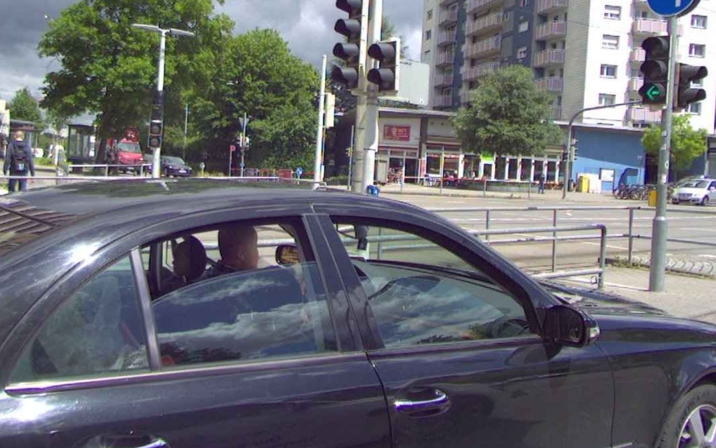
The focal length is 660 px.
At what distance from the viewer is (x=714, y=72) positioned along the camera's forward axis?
8652 cm

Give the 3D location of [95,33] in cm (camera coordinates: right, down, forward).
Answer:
(-1168, -816, 2750)

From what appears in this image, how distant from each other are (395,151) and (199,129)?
20.6 m

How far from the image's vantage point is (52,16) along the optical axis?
2663 cm

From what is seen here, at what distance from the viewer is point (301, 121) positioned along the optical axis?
193ft

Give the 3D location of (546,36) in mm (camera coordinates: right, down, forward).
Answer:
(19655, -19212, 72539)

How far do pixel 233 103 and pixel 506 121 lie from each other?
25.1 meters

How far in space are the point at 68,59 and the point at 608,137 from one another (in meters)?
51.6

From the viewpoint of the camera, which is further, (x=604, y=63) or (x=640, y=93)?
(x=604, y=63)

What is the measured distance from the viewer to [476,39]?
267 ft

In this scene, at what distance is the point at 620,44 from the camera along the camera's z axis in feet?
223

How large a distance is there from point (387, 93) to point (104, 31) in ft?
78.5

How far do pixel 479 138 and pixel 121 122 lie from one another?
29249mm

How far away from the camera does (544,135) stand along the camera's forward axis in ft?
170

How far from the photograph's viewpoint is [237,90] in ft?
204

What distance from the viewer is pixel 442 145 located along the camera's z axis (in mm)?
60468

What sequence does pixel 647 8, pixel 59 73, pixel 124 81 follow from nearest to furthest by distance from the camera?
pixel 647 8 < pixel 124 81 < pixel 59 73

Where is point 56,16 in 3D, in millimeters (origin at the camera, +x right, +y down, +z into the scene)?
(-13245, -8743, 26782)

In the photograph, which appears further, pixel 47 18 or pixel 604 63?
pixel 604 63

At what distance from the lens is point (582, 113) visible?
2657 inches

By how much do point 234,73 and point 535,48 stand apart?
107 ft

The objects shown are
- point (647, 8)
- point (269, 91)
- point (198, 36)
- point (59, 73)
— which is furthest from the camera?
point (269, 91)
